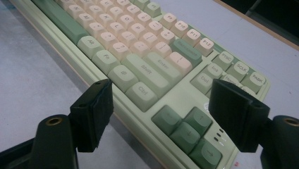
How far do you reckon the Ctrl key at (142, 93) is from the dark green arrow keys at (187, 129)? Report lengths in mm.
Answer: 44mm.
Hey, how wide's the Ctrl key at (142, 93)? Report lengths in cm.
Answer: 2.2cm.
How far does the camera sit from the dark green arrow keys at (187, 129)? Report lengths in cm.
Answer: 11.4cm.
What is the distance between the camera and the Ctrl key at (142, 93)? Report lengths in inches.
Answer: 4.9in.
